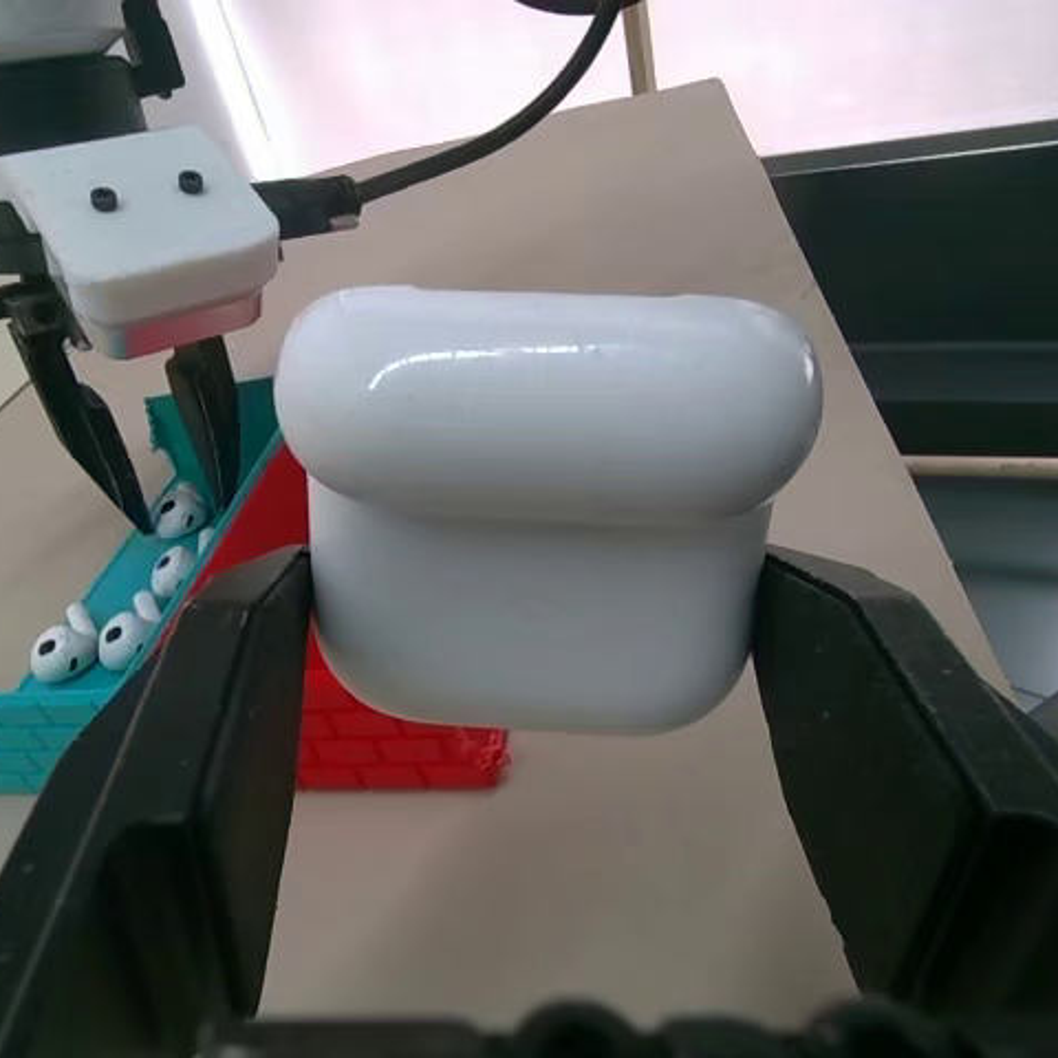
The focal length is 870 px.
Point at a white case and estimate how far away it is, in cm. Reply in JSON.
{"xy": [543, 532], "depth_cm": 8.9}
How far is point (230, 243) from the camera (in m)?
0.177
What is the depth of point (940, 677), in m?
0.067
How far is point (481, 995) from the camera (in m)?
0.139
